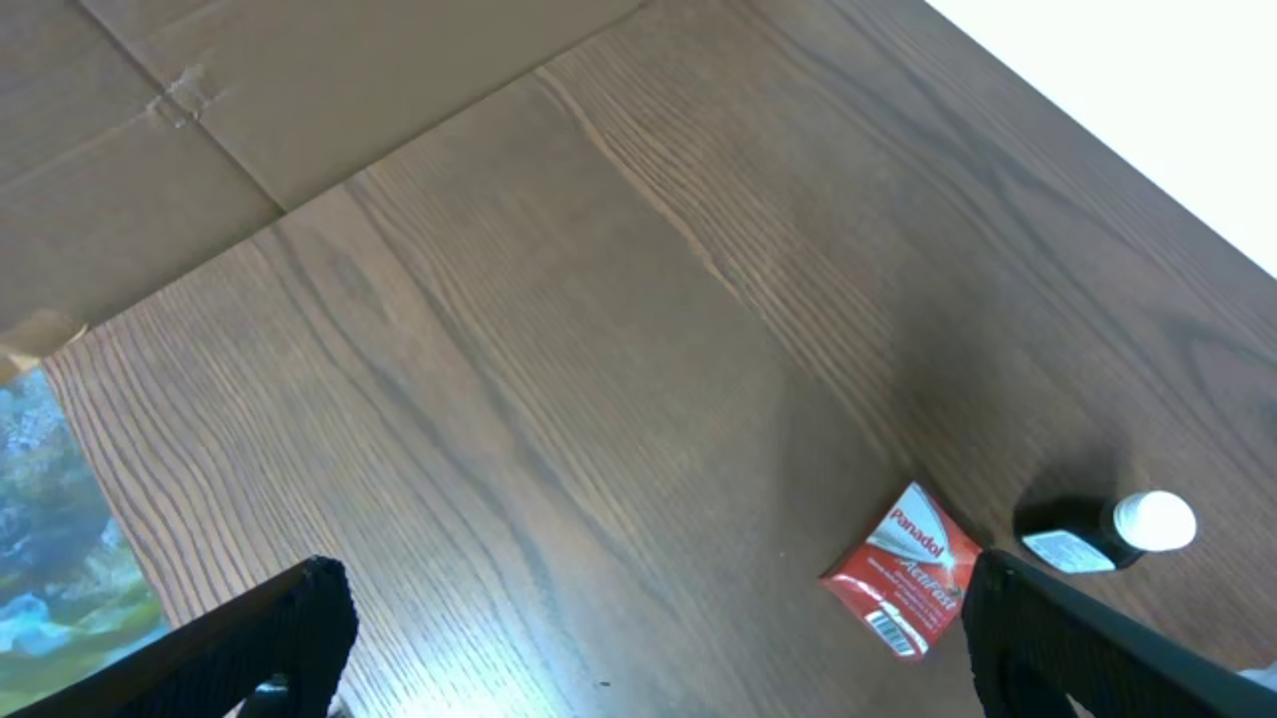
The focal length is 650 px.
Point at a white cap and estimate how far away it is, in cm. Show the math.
Position in the image: (1154, 519)
Edge pixels: (1155, 491), (1155, 551)
Span in the image = 551 − 491 = 60 px
Physical span ≈ 3.1 cm
Depth = focal length × physical span / span in the image = 650 × 3.1 / 60 = 33.6 cm
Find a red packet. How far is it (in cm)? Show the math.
Position in the image: (902, 579)
Edge pixels: (866, 624), (957, 526)
Span in the image = √((957 − 866)² + (624 − 526)²) = 134 px
Physical span ≈ 8.5 cm
Depth = focal length × physical span / span in the image = 650 × 8.5 / 134 = 41.2 cm
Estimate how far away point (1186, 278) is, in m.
0.512
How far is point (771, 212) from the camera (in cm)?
53.3
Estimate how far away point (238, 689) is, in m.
0.072
